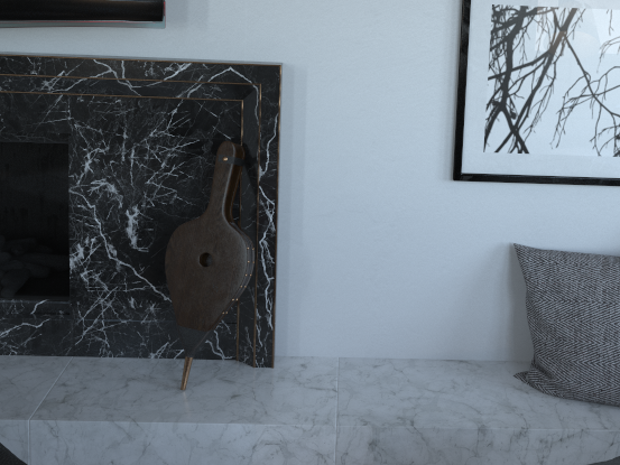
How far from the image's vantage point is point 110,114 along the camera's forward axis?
8.08 feet

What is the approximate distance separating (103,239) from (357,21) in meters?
0.83

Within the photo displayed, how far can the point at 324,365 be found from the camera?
2.59 m

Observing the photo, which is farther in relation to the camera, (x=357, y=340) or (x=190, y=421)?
(x=357, y=340)

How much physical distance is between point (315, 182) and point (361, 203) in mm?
129

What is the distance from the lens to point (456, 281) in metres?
2.58

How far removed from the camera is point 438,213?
2533 millimetres

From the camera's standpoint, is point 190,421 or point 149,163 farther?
point 149,163

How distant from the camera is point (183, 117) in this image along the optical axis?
2.46m

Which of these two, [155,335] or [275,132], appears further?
[155,335]

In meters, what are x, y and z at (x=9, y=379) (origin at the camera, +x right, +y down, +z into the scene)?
(-0.71, 0.34, 2.50)

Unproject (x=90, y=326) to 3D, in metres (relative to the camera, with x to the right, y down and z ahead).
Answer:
(-0.55, 0.23, 2.61)

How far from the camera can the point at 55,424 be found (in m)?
2.30

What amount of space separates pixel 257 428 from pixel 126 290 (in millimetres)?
540

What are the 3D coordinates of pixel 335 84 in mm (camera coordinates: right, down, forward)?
(63, -367, 2454)

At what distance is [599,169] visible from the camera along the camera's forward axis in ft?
8.11

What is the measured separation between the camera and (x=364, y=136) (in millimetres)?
2487

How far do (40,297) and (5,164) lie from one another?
0.35 metres

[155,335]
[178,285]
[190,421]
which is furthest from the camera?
[155,335]

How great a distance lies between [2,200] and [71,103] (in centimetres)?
32

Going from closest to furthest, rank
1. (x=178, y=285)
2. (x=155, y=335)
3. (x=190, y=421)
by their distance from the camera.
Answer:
(x=190, y=421) → (x=178, y=285) → (x=155, y=335)

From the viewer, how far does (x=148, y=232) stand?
100.0 inches

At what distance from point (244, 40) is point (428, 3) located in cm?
46
